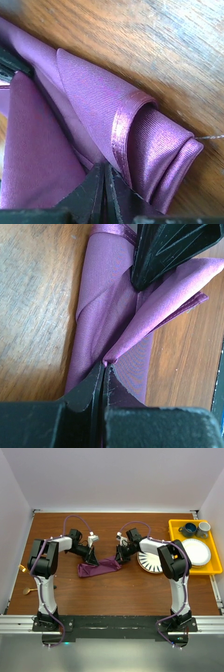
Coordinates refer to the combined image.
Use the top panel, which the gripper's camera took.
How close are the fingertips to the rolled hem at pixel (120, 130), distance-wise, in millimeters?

52 millimeters

